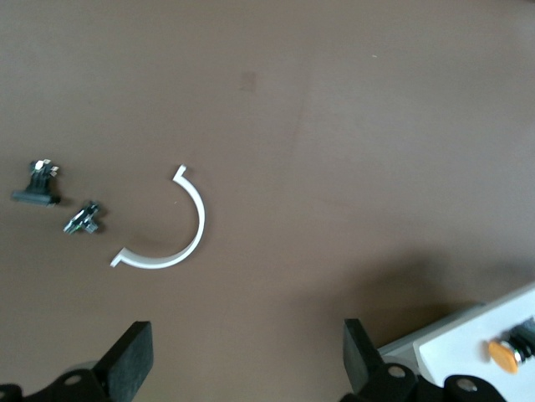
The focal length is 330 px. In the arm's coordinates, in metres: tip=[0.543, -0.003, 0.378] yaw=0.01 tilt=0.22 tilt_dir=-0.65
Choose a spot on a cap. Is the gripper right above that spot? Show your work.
Cap: pixel (501, 354)
Going straight down, the gripper lands at: (223, 193)
Offset right in the picture ≈ 0.332 m
Offset up in the picture ≈ -0.182 m
Picture right, in the arm's axes = (cos(yaw), sin(yaw)) = (cos(0.01), sin(0.01)) = (1.000, 0.010)
Picture up, in the arm's axes = (-sin(yaw), cos(yaw)) = (-0.010, 1.000)
Move = offset right * picture right + offset up * picture up = 0.332 * (1.000, 0.010) + (-0.182) * (-0.010, 1.000) = (0.334, -0.179) m
Target = tip + move = (0.543, -0.003) + (0.334, -0.179) = (0.877, -0.182) m
Length of the move = sqrt(0.334^2 + (-0.179)^2) = 0.379 m
Lined up (within 0.02 m)? 0.379 >= 0.02, so no
